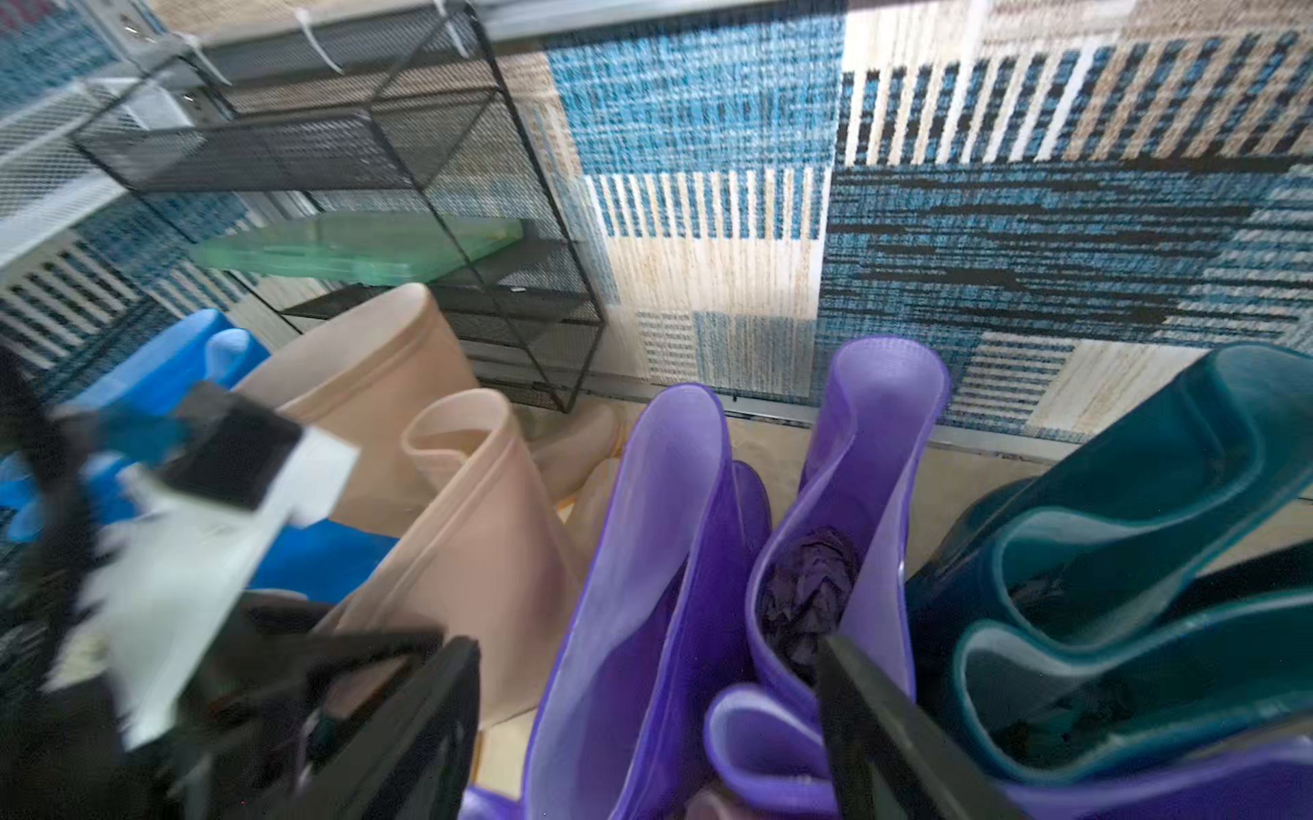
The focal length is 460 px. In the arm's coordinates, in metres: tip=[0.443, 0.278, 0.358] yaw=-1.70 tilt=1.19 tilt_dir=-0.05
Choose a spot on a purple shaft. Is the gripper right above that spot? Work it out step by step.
Purple shaft: at (639, 568)
Going straight down, the gripper lands at: (699, 734)
Offset right in the picture ≈ -0.025 m
Offset up in the picture ≈ 0.060 m
Picture right, in the arm's axes = (cos(yaw), sin(yaw)) = (cos(-1.70), sin(-1.70)) = (-0.129, -0.992)
Picture up, in the arm's axes = (-sin(yaw), cos(yaw)) = (0.992, -0.129)
Move = offset right × picture right + offset up × picture up = -0.025 × (-0.129, -0.992) + 0.060 × (0.992, -0.129) = (0.063, 0.017) m
Goal = tip + move = (0.443, 0.278) + (0.063, 0.017) = (0.506, 0.295) m
Length of the move = √(0.063² + 0.017²) = 0.065 m
Lined up (within 0.02 m)? 0.065 ≥ 0.02, so no
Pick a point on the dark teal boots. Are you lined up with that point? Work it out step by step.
Dark teal boots: at (1136, 568)
Going straight down, the gripper lands at: (699, 734)
Offset right in the picture ≈ 0.157 m
Offset up in the picture ≈ 0.043 m
Picture right, in the arm's axes = (cos(yaw), sin(yaw)) = (cos(-1.70), sin(-1.70)) = (-0.129, -0.992)
Picture up, in the arm's axes = (-sin(yaw), cos(yaw)) = (0.992, -0.129)
Move = offset right × picture right + offset up × picture up = 0.157 × (-0.129, -0.992) + 0.043 × (0.992, -0.129) = (0.022, -0.161) m
Goal = tip + move = (0.443, 0.278) + (0.022, -0.161) = (0.465, 0.117) m
Length of the move = √(0.022² + (-0.161)²) = 0.162 m
Lined up (within 0.02 m)? 0.162 ≥ 0.02, so no
